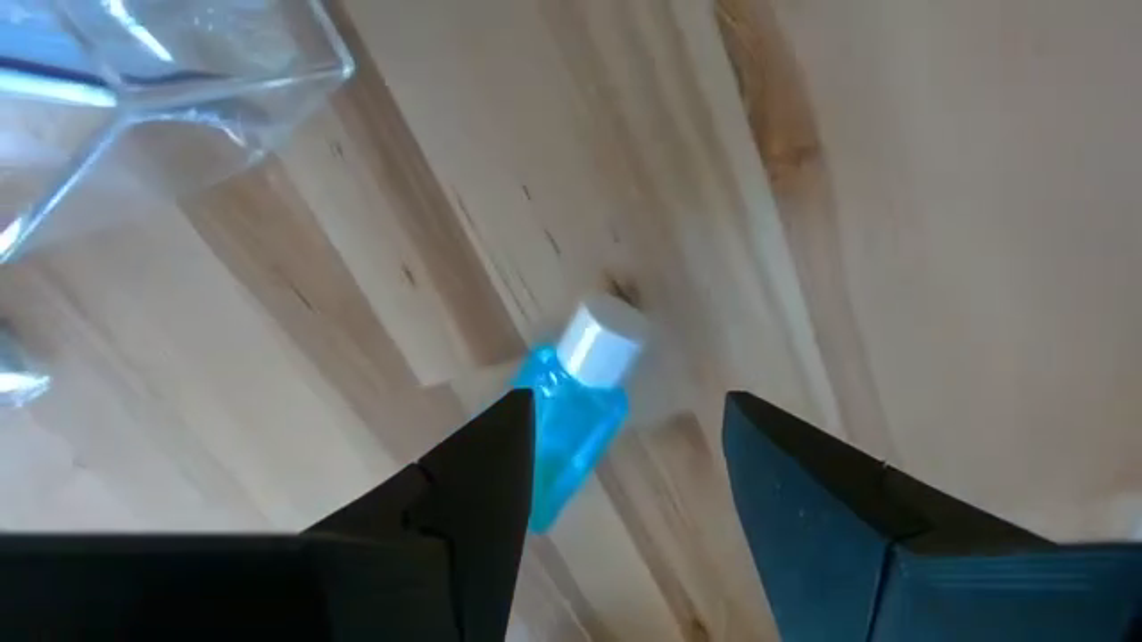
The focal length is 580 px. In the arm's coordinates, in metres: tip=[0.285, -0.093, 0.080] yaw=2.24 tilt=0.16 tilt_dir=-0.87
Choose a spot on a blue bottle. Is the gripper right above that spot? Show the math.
Blue bottle: at (573, 373)
Where the gripper would land: (649, 299)
Offset right in the image ≈ -0.021 m
Offset up in the image ≈ -0.020 m
Image right, in the arm's axes = (cos(yaw), sin(yaw)) = (cos(2.24), sin(2.24)) = (-0.620, 0.784)
Image up, in the arm's axes = (-sin(yaw), cos(yaw)) = (-0.784, -0.620)
Move = offset right × image right + offset up × image up = -0.021 × (-0.620, 0.784) + (-0.020) × (-0.784, -0.620) = (0.029, -0.004) m
Target = tip + move = (0.285, -0.093) + (0.029, -0.004) = (0.314, -0.097) m
Distance to move = √(0.029² + (-0.004)²) = 0.029 m
Lined up (within 0.02 m)? 0.029 ≥ 0.02, so no
